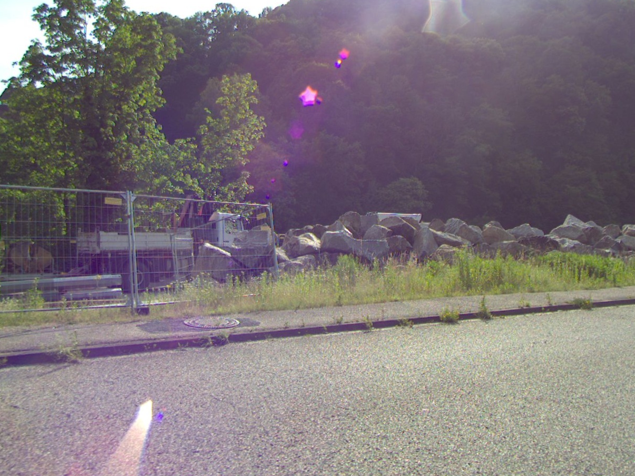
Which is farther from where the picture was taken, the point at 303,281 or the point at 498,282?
the point at 498,282

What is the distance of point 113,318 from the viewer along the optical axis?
7105 millimetres

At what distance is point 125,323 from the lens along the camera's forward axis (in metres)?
6.83

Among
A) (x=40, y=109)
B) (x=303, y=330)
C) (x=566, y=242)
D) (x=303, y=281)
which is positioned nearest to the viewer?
(x=303, y=330)

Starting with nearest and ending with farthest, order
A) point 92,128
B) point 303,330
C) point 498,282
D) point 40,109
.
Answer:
point 303,330
point 498,282
point 40,109
point 92,128

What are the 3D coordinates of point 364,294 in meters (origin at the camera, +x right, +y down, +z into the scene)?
(0.89, 1.07, 10.51)

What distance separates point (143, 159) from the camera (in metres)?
27.3

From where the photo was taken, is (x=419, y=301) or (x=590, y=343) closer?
(x=590, y=343)

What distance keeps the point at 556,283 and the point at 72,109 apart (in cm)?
2539

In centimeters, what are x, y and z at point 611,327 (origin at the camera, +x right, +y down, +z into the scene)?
(461, 136, 902)

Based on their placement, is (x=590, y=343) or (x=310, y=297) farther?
(x=310, y=297)

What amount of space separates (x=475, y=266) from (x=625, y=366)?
7690 mm

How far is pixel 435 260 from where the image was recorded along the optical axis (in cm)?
1427

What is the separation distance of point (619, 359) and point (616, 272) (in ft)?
36.4

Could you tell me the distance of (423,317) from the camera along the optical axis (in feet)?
28.2

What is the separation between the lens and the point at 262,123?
31758mm

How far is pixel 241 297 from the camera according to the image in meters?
8.96

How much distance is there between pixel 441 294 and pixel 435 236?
628cm

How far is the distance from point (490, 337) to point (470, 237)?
1055 centimetres

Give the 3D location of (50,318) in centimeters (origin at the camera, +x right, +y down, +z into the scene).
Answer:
(-382, 112, 702)

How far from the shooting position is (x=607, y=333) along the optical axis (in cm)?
830

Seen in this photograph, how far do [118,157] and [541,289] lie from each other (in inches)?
794

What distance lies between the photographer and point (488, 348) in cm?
683
